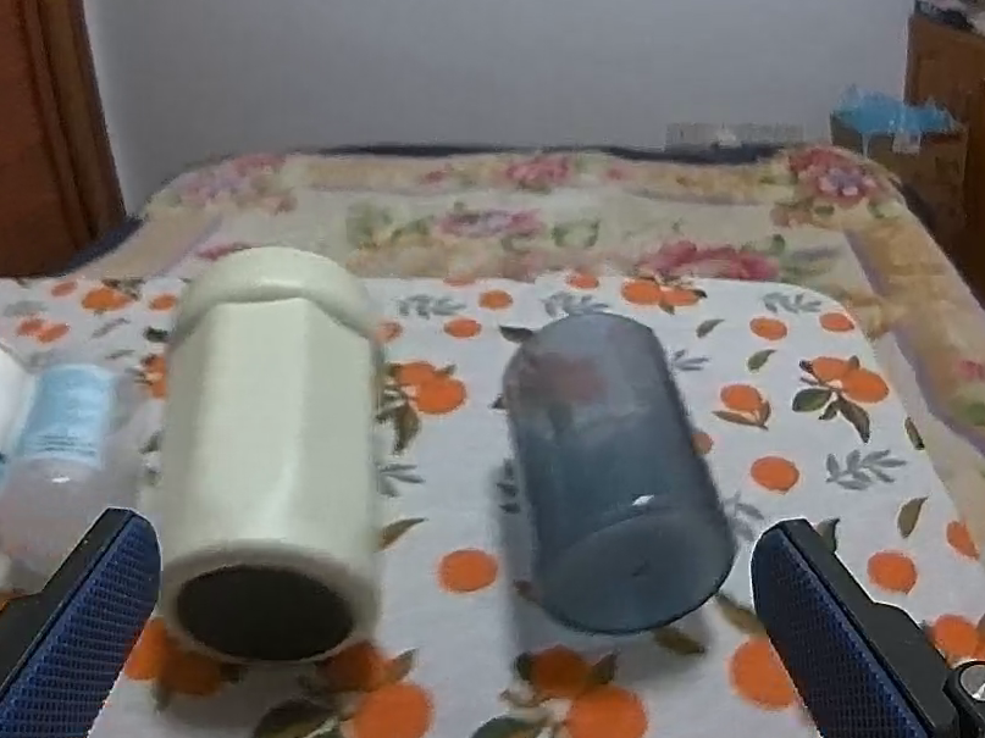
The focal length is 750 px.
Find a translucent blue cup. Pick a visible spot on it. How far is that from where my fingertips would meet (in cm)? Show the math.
Where the fingertips would meet: at (462, 514), depth: about 12.9 cm
Translucent blue cup: at (629, 523), depth: about 20.1 cm
Forward = object depth - fingertip depth = 20.1 - 12.9 = 7.2 cm
Right of the fingertips: about 4.7 cm
Down from the fingertips: about 2.4 cm
Total distance = sqrt(forward^2 + right^2 + down^2) = sqrt(7.2^2 + 4.7^2 + 2.4^2) = 8.9 cm
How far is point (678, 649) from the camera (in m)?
0.220
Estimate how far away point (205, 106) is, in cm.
230.4
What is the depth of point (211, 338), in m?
0.252
